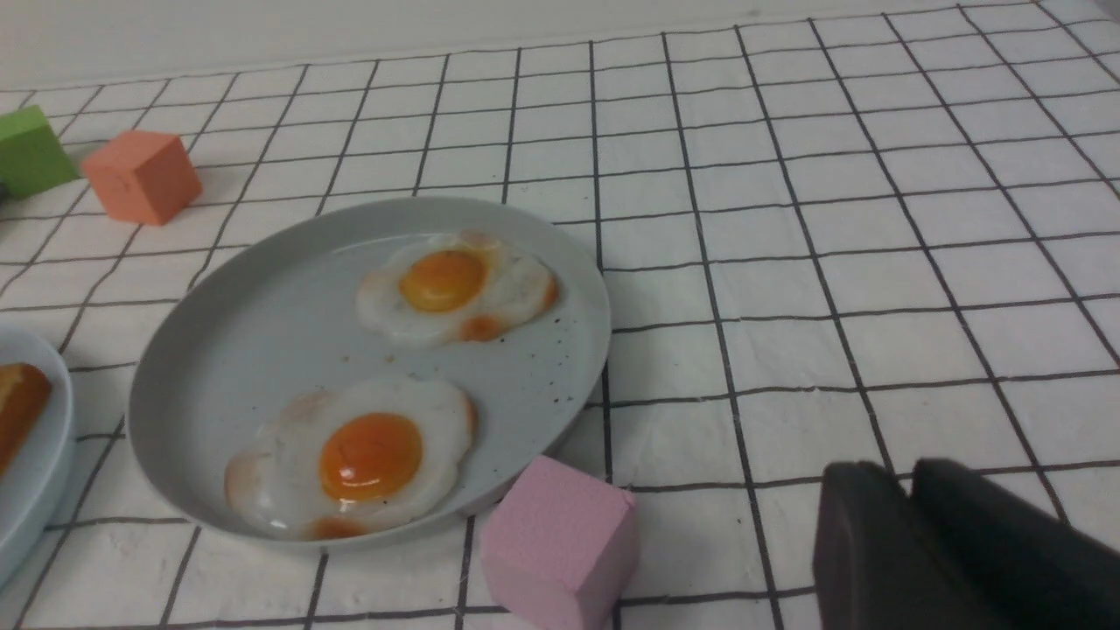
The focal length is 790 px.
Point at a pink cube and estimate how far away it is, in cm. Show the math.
Pixel: (557, 539)
Edges: (492, 513), (626, 580)
Size in pixels = √((626 - 492)² + (580 - 513)²) = 150 px
True size ≈ 4.6 cm
Depth = focal length · true size / size in pixels = 790 · 4.6 / 150 = 24.2 cm
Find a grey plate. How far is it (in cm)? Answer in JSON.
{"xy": [262, 339], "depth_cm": 34.0}
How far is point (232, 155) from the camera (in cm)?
46.2
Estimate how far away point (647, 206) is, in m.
0.388
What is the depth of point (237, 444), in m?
0.299
